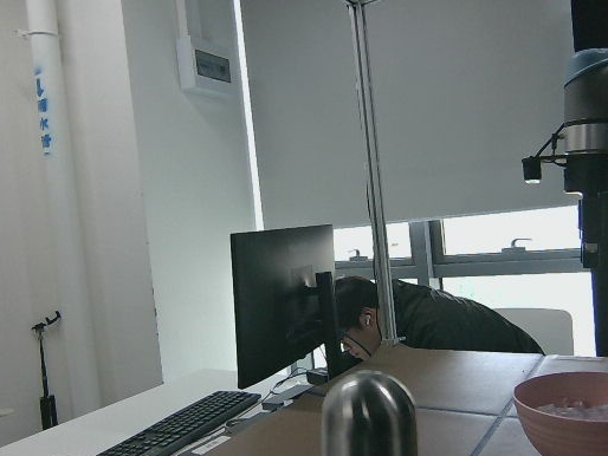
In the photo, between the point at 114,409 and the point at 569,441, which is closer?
the point at 569,441

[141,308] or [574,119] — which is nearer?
[574,119]

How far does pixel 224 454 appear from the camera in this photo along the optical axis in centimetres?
87.0

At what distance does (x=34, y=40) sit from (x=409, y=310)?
83.76 inches

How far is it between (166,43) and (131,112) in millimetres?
456

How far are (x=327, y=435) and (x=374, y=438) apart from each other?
0.51 inches

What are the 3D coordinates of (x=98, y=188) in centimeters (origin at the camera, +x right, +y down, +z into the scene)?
(-94.4, -18.1, 260.0)

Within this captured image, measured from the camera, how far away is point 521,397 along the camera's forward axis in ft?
2.47

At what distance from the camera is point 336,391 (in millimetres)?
128

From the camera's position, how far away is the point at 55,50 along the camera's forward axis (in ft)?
8.63

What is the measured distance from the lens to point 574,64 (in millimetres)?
828

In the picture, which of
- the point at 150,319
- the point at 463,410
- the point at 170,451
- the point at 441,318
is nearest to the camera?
the point at 463,410

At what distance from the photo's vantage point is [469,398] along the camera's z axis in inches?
39.19

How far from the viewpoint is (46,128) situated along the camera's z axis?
2613 mm

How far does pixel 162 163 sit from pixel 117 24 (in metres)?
0.63

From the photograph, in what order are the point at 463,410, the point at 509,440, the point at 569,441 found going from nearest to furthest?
the point at 569,441 < the point at 509,440 < the point at 463,410

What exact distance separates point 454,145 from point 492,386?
5.776 feet

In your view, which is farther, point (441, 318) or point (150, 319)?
point (150, 319)

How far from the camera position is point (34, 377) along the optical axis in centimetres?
261.1

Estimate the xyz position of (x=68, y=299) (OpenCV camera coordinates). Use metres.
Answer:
(-1.084, 0.331, 2.581)

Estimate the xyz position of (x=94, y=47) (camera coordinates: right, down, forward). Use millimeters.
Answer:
(-945, -813, 2567)

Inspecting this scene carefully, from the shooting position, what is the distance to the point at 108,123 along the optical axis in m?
2.55

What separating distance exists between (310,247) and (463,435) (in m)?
0.71
